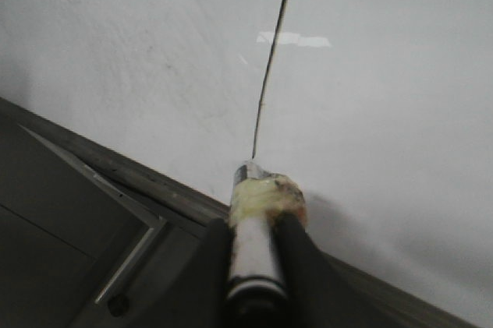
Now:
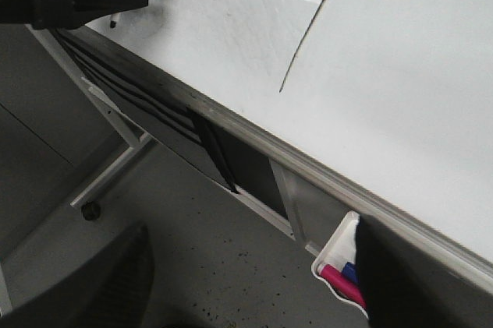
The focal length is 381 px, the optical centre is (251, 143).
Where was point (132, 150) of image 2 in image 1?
[152, 231]
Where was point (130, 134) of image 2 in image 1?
[148, 214]
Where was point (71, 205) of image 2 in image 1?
[95, 302]
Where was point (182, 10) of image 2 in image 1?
[118, 74]
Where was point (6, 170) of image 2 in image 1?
[22, 276]
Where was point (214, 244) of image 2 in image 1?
hidden
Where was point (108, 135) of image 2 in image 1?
[126, 219]
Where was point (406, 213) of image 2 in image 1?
out of view
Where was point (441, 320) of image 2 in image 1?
on the gripper
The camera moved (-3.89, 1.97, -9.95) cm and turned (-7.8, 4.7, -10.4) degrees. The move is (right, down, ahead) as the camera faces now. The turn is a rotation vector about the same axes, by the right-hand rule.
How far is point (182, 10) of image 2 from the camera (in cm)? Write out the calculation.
Match in image 1: (118, 74)
Lens distortion: small
Without the rotation = (118, 74) rotated by (7.8, -4.7, 10.4) degrees = (97, -12)
Shift in x = 97 − 182 = -85 px
Pixels from centre = 97 − 251 = -154 px
Depth = (focal length × move right − pixels from centre × move ahead) ÷ shift = (381 × (-3.89) − (-154) × (-9.95)) ÷ (-85) = (-1482.09 − 1532.3) ÷ (-85) = -3014.39 ÷ (-85) = 35.5 cm
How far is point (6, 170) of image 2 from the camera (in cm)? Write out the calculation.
Match in image 1: (22, 276)
Lens distortion: small
Without the rotation = (22, 276) rotated by (7.8, -4.7, 10.4) degrees = (-31, 179)
Shift in x = -31 − 6 = -37 px
Pixels from centre = -31 − 251 = -282 px
Depth = (focal length × move right − pixels from centre × move ahead) ÷ shift = (381 × (-3.89) − (-282) × (-9.95)) ÷ (-37) = (-1482.09 − 2805.9) ÷ (-37) = -4287.99 ÷ (-37) = 115.9 cm
